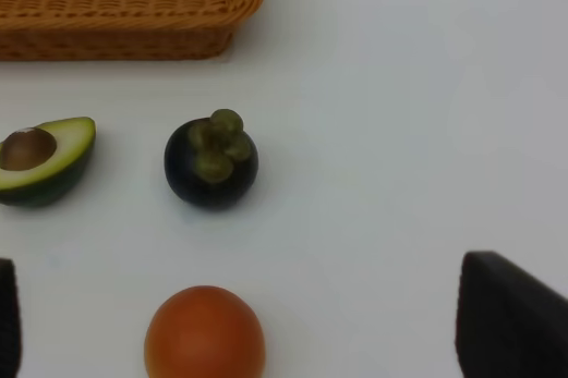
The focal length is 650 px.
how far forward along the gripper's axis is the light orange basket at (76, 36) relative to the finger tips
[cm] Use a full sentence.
The along-axis distance from the fingertips to the light orange basket at (76, 36) works out to 41.7 cm.

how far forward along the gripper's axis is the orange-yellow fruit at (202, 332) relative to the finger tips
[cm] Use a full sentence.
The along-axis distance from the fingertips to the orange-yellow fruit at (202, 332) works out to 16.8 cm.

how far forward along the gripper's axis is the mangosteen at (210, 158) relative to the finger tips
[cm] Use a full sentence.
The along-axis distance from the fingertips to the mangosteen at (210, 158) works out to 27.4 cm.

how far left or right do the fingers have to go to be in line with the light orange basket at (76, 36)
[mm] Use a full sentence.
Seen from the wrist camera, the light orange basket at (76, 36) is offset from the fingertips by 116 mm to the left.

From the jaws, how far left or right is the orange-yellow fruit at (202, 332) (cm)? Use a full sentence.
I need to move sideways to line up with the orange-yellow fruit at (202, 332), and the move is 1.1 cm to the left.

